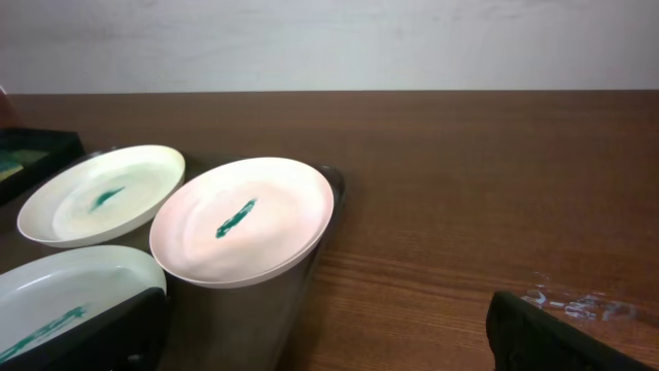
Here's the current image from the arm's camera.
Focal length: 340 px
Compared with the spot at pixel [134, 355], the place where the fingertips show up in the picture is higher.
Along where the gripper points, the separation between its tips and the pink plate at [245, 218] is 9.5 inches.
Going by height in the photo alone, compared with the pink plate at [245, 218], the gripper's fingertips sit lower.
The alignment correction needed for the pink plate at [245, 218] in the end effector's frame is 3.5 inches left and 4.4 inches down.
